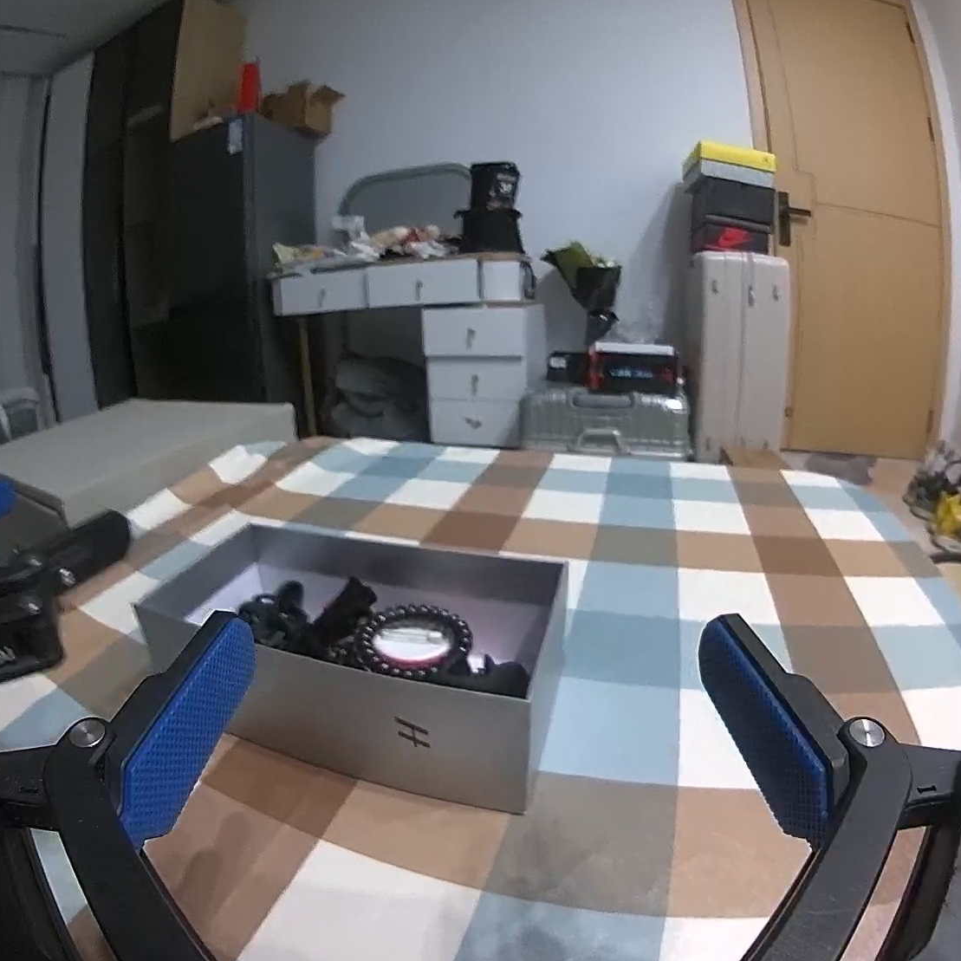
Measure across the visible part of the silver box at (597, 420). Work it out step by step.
Real span ≈ 45.9 cm
Edge pixels: (520, 415), (689, 428)
Span in the image = √((689 - 520)² + (428 - 415)²) = 169 px
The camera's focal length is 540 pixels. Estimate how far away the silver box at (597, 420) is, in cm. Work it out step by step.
Depth = focal length · real span / span in the image = 540 · 45.9 / 169 = 146.7 cm
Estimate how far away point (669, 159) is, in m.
1.705
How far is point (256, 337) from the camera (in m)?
1.863
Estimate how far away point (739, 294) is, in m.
1.356
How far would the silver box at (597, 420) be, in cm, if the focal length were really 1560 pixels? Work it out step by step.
Depth = focal length · real span / span in the image = 1560 · 45.9 / 169 = 423.7 cm
